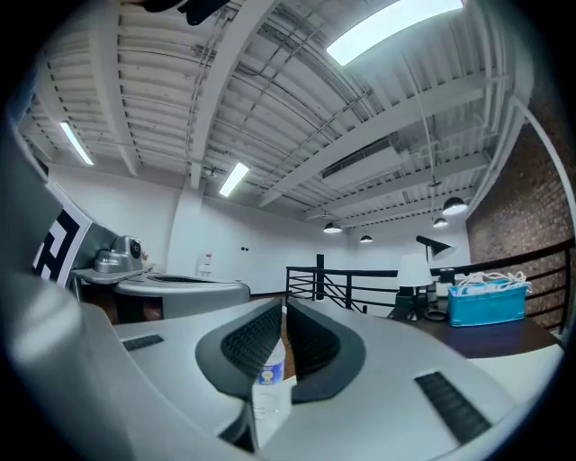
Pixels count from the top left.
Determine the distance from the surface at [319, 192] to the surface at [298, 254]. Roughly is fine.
Close to 2.1 m.

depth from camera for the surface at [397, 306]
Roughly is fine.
The depth is 0.7 m.

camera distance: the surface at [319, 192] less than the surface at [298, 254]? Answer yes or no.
Yes

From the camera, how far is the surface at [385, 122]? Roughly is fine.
About 1.2 m.

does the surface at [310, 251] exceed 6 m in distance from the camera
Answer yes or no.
No

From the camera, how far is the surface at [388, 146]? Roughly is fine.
I'd estimate 1.5 m.

